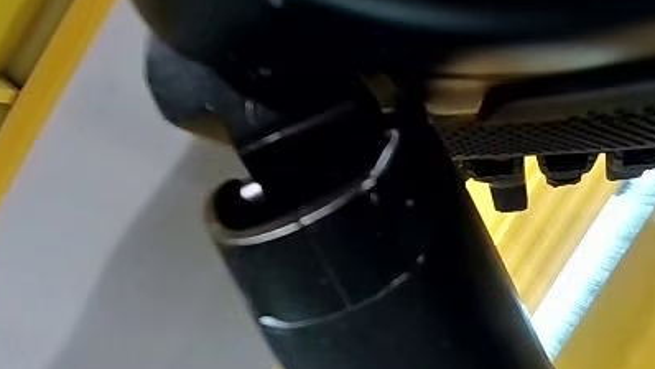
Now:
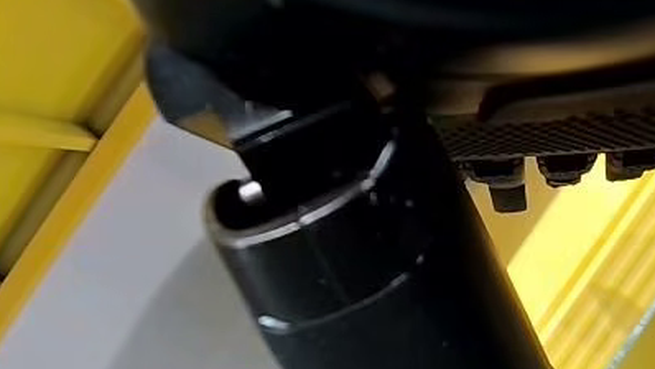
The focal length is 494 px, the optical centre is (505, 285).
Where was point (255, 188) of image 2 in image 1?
on the gripper
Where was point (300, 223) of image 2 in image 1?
on the gripper
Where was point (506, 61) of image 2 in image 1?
on the gripper
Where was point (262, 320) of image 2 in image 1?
on the gripper
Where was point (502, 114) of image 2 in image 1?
on the gripper
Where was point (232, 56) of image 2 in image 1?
on the gripper
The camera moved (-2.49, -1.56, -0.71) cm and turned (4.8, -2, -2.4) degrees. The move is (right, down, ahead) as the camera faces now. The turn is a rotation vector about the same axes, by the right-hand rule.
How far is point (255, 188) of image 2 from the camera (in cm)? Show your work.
Match in image 1: it moves with the camera, so can't triangulate
Depth by eye ≈ 5.7 cm
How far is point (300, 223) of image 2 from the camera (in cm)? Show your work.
Match in image 1: it moves with the camera, so can't triangulate
Depth by eye ≈ 5.0 cm
